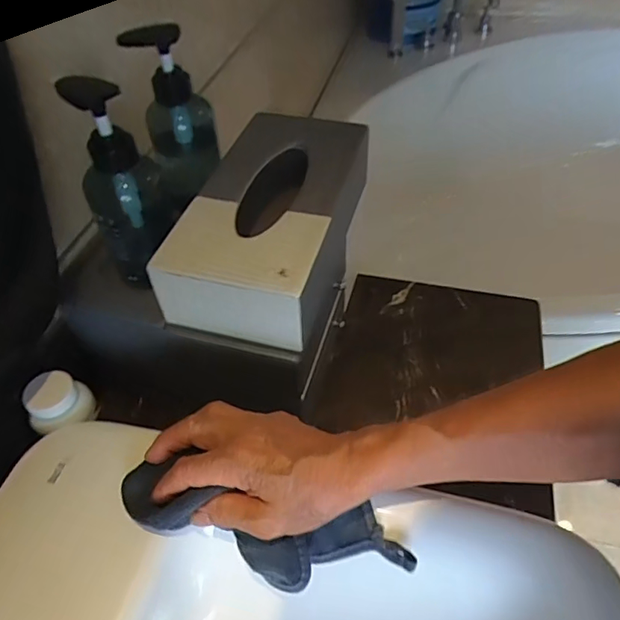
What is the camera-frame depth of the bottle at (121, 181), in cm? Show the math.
Edge pixels: (84, 76), (149, 285)
Real size parallel to the image plane ≈ 17.6 cm
Apparent size = √((149 - 84)² + (285 - 76)²) = 219 px
Focal length ≈ 500 px
Distance from the camera = focal length × real size / apparent size = 500 × 17.6 / 219 = 40.2 cm
